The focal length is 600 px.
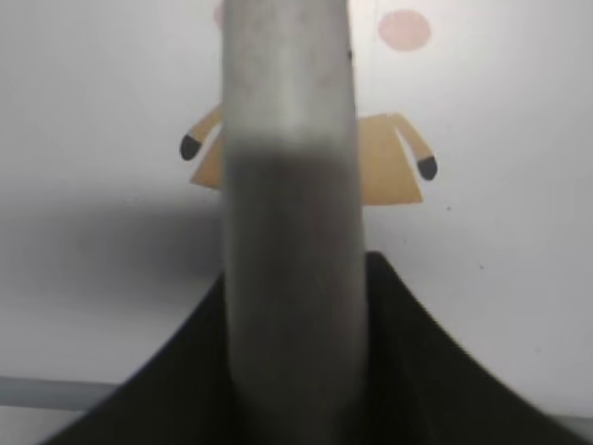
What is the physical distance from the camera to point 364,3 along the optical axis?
0.152 meters

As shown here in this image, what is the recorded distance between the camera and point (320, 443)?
0.086 meters

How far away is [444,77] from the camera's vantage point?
154mm

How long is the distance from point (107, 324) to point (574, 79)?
0.459 ft

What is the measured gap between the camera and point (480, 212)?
0.159m

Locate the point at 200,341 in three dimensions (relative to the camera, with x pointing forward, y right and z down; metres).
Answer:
(0.091, -0.014, 0.018)

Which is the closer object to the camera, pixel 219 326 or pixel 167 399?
pixel 167 399

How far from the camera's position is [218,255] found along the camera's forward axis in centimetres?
16.3

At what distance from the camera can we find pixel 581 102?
0.505ft

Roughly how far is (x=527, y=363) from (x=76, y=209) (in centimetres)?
12.8

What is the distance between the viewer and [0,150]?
6.35 inches

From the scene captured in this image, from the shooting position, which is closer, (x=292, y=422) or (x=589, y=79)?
(x=292, y=422)

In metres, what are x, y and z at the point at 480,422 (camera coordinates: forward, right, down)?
(0.067, 0.020, 0.022)

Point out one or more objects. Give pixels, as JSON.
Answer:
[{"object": "grey knife handle", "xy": [289, 93]}]

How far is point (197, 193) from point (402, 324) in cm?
8.4

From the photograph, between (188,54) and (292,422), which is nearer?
(292,422)

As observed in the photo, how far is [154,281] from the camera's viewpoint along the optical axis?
16.5 cm
